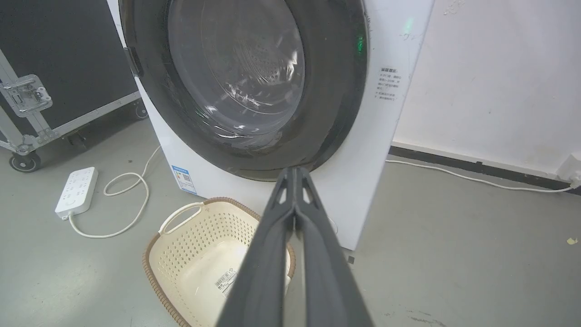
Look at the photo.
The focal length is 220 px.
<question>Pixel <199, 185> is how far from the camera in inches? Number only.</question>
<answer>28.4</answer>
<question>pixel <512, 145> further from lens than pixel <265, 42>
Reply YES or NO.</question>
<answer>YES</answer>
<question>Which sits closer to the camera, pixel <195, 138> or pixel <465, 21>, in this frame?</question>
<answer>pixel <195, 138></answer>
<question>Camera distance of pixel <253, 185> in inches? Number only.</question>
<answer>23.8</answer>
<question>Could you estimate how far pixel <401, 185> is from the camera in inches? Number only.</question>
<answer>32.9</answer>
